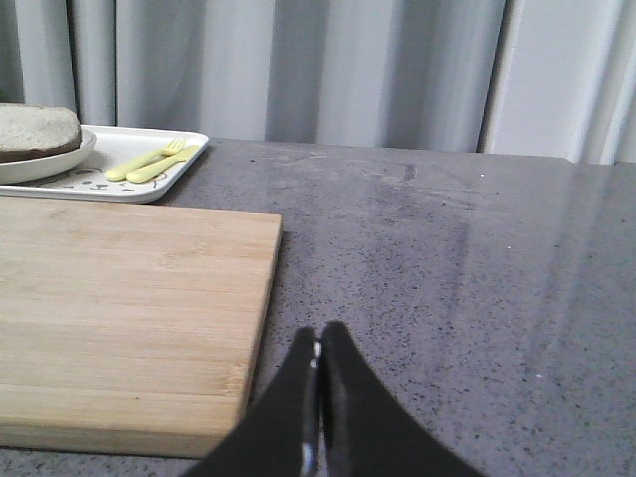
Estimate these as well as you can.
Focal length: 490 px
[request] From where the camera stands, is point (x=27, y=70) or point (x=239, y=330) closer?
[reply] point (x=239, y=330)
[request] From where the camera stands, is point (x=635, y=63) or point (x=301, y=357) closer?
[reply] point (x=301, y=357)
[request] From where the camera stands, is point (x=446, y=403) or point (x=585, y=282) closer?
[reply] point (x=446, y=403)
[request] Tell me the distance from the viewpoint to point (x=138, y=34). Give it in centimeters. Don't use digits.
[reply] sixty-nine centimetres
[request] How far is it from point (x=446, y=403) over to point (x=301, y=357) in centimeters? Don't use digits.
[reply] seventeen centimetres
